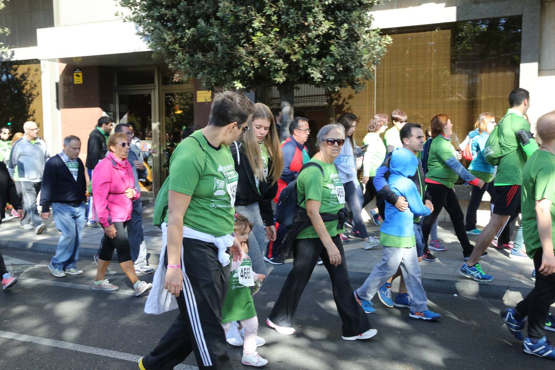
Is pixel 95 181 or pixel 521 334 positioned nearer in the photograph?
pixel 521 334

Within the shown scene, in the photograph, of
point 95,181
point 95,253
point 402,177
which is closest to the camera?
point 402,177

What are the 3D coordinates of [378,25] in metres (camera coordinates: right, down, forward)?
(1.91, -3.01, 9.89)

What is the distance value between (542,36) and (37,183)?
9742mm

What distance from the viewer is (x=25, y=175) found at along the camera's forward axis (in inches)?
409

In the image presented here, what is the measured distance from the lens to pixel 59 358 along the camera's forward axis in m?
4.21

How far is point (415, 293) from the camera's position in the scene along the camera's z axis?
4.87m

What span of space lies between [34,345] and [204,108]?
7747 millimetres

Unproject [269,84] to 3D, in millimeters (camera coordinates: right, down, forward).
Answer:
(-133, -1670, 8672)

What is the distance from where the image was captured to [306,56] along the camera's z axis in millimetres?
7887

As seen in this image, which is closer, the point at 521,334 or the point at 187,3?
the point at 521,334

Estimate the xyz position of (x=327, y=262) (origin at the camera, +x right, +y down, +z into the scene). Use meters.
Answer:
(0.43, 0.66, 4.51)

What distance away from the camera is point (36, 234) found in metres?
9.38

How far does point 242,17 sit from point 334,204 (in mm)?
4264

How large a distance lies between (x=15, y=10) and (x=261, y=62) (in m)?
10.0

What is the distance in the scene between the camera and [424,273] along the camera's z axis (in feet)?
20.7

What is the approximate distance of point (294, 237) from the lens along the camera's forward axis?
14.8 ft

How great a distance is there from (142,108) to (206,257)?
1156 centimetres

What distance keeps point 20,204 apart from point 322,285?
13.3ft

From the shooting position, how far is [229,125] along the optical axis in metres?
3.06

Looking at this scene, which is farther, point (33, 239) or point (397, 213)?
point (33, 239)

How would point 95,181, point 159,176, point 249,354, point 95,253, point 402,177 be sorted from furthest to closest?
1. point 159,176
2. point 95,253
3. point 95,181
4. point 402,177
5. point 249,354

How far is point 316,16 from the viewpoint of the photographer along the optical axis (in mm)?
7543
